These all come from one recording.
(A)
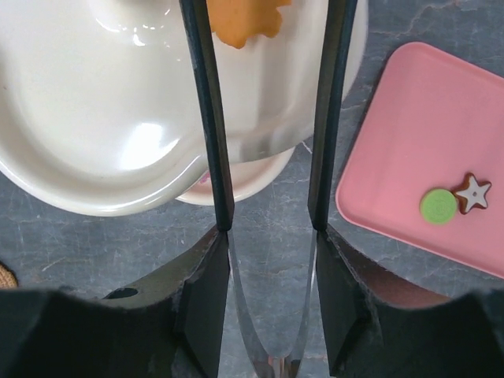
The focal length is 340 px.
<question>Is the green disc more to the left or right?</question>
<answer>right</answer>
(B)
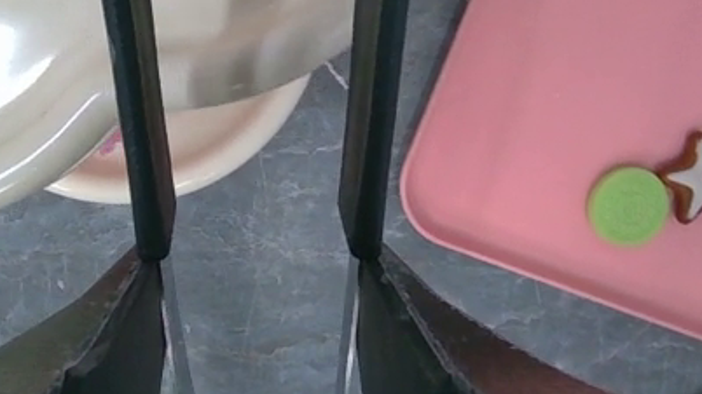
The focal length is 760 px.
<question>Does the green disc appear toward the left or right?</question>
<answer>right</answer>
